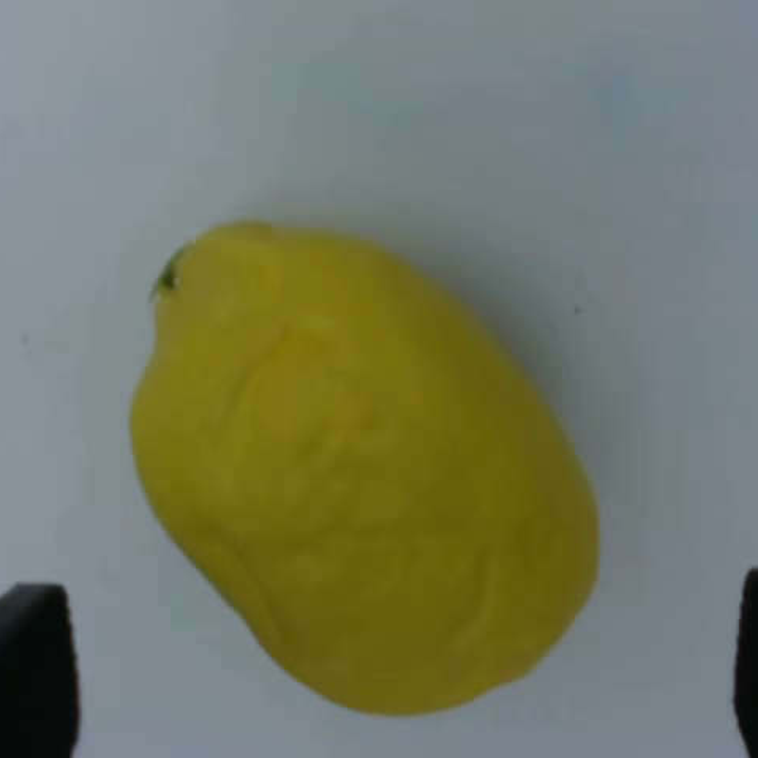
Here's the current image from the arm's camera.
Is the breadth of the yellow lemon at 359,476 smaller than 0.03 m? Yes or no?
no

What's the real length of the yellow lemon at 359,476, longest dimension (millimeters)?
94 mm

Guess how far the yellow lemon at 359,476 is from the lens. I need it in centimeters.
14.4 cm

